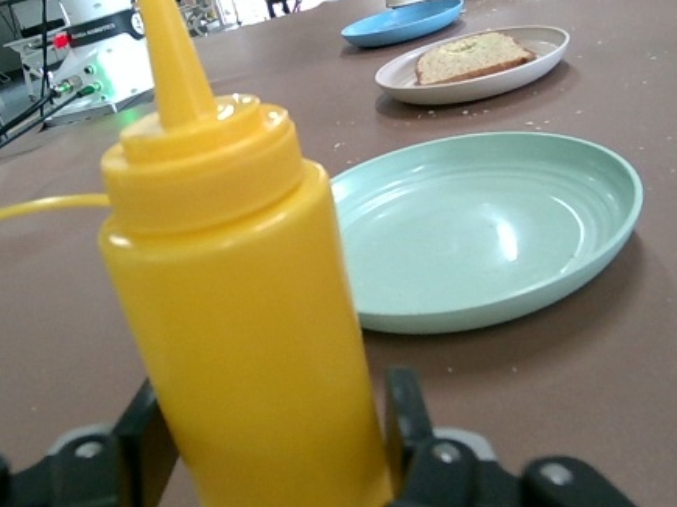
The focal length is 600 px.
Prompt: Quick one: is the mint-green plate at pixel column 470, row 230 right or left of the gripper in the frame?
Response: right

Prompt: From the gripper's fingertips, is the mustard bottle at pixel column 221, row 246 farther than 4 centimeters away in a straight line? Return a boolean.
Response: true

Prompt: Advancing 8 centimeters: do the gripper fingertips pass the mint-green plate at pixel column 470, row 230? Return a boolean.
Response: false

